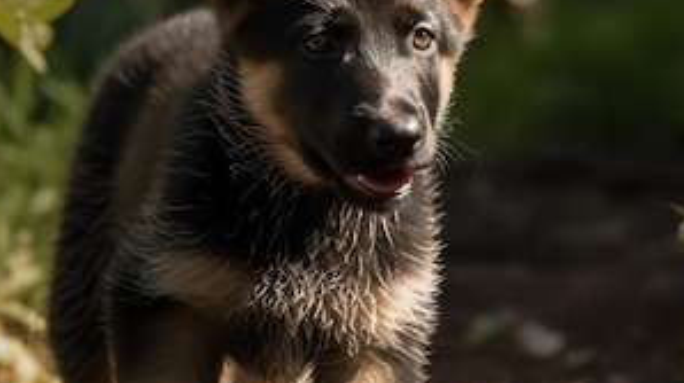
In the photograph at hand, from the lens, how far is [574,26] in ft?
34.2

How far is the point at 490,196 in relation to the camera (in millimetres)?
8657

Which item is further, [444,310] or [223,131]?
[444,310]

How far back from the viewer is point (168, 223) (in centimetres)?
366

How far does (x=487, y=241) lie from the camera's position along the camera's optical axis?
298 inches

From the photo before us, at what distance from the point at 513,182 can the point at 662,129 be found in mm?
1377

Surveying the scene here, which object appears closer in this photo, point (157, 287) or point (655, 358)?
point (157, 287)

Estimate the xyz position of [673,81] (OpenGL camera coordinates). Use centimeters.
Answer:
(190, 63, -994)

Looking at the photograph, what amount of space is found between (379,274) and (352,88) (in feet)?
1.40

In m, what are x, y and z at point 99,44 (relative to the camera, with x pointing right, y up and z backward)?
(-1.02, 0.62, -7.33)

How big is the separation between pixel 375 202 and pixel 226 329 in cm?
45

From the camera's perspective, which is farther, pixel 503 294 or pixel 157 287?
pixel 503 294

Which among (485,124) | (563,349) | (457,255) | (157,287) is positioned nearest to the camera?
(157,287)

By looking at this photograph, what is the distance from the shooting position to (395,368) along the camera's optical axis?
3699 mm

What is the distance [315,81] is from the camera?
3619mm

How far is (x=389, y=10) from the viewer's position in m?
3.70

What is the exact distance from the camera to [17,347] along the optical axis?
203 inches

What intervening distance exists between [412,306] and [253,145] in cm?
48

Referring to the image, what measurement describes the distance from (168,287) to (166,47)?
4.29ft

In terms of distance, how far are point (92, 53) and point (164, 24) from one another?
2.48m

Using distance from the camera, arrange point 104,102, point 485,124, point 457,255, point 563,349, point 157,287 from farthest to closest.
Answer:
point 485,124 > point 457,255 > point 563,349 > point 104,102 > point 157,287

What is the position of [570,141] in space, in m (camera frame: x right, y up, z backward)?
(1.33, 0.29, -10.14)

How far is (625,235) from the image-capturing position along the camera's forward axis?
7.48 m
